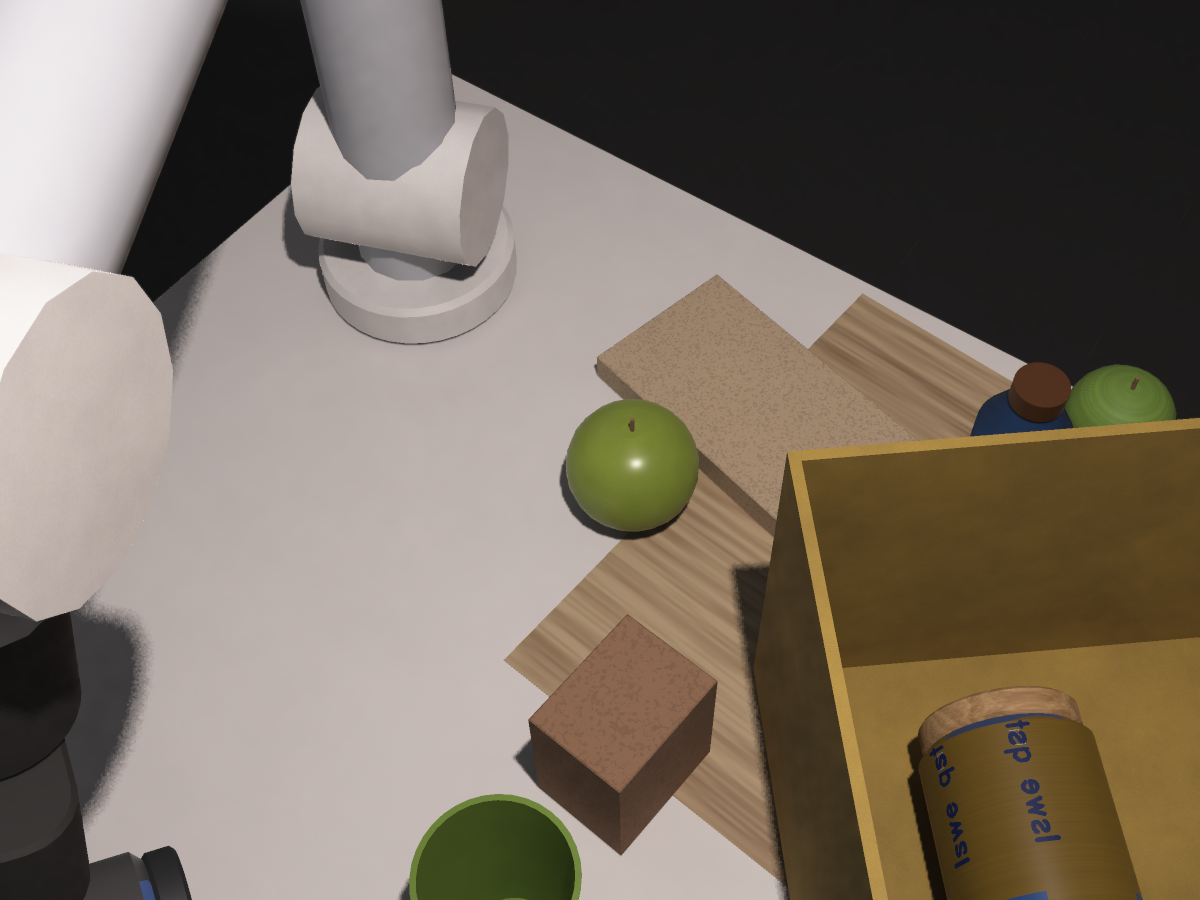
Between the box at (742, 392) and the jar at (1021, 800), the one that lies farther from the camera is the box.
The real-world distance between the box at (742, 392) and the jar at (1021, 800) is approximately 321 mm.
The camera sees the spot at pixel (841, 550) at a depth of 698 mm.
The camera is separated from the spot at pixel (973, 613) by 766 mm.
